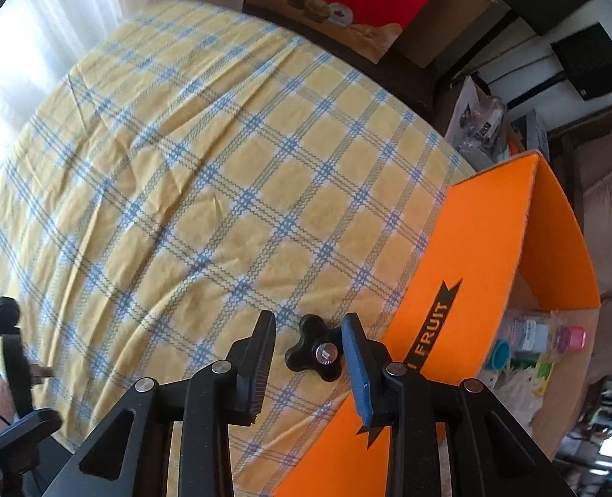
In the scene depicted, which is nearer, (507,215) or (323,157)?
(507,215)

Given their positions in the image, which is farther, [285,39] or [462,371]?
[285,39]

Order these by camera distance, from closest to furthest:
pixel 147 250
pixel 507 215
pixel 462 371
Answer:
1. pixel 462 371
2. pixel 507 215
3. pixel 147 250

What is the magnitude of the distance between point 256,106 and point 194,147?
50mm

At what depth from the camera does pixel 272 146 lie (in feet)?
0.51

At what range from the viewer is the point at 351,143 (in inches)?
6.74

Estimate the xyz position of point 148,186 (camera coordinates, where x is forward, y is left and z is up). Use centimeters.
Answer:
(13.4, 9.4, 3.7)

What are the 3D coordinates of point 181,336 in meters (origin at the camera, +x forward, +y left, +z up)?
(0.131, 0.070, -0.050)

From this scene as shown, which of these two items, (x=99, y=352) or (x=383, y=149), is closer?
(x=99, y=352)

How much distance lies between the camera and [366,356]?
0.08 meters

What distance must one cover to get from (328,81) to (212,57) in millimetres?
92

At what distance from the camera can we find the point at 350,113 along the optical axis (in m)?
0.17

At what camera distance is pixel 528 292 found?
206 mm

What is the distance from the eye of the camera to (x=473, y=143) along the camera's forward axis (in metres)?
0.40

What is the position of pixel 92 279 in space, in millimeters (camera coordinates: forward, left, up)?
(119, 129, -18)

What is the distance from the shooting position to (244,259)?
145 mm

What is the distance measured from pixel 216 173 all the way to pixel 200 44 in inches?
4.83

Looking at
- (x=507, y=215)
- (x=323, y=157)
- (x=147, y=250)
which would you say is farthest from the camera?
(x=323, y=157)

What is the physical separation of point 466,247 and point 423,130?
117mm

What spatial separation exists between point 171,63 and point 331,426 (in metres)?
0.28

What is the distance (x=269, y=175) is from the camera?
154mm

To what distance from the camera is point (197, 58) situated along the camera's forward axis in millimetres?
148

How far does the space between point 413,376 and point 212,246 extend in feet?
0.39
